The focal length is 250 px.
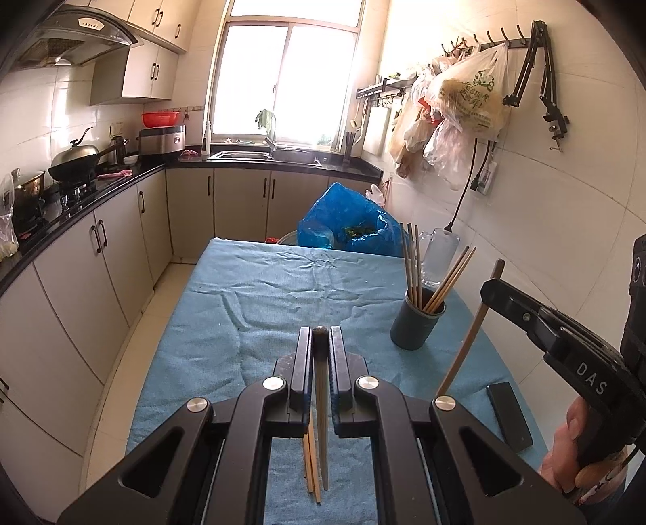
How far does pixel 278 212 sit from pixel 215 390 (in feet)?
4.658

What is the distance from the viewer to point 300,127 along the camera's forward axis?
1871mm

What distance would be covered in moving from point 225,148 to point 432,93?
5.562 feet

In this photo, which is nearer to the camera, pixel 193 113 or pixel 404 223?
pixel 404 223

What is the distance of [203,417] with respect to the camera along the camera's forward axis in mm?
60

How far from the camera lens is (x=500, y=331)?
57.1 centimetres

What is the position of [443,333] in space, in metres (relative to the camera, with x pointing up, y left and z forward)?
(-0.143, -0.278, 0.501)

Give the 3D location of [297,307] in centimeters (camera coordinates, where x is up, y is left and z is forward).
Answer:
(-7.7, 4.6, 49.9)

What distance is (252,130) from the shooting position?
1.843 meters

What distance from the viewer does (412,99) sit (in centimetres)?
83.4

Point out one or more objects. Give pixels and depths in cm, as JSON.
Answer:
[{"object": "blue bag", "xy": [343, 221], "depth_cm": 98.5}, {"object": "blue cloth", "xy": [283, 290], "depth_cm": 53.8}, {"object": "dark grey cup", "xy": [416, 322], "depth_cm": 41.2}, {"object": "black phone", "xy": [508, 416], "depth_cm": 30.2}]

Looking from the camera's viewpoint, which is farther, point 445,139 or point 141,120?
point 141,120

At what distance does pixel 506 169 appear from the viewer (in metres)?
0.554

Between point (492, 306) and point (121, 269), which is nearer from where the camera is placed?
point (492, 306)

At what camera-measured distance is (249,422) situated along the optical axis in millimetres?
60

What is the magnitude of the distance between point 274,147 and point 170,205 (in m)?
0.849

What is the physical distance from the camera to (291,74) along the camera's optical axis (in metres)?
1.588

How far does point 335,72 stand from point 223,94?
973mm
